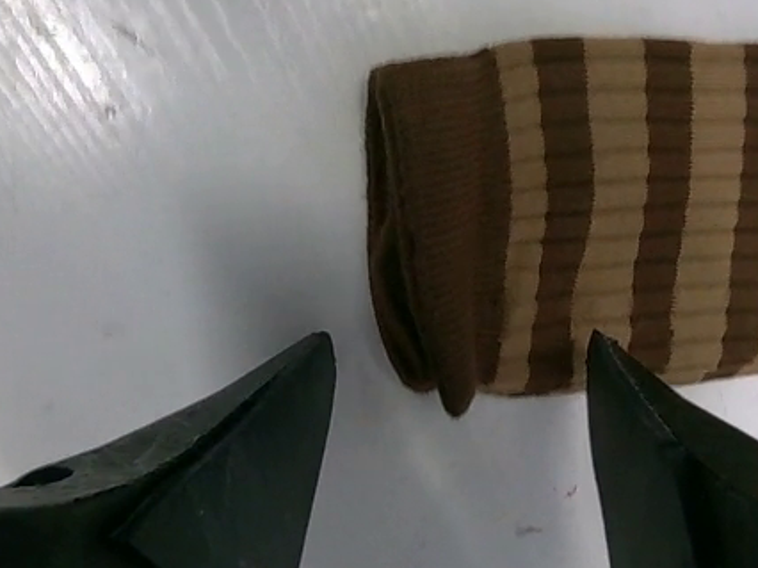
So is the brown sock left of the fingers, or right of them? Hmm, right.
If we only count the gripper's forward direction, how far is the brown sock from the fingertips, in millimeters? Approx. 36 millimetres.
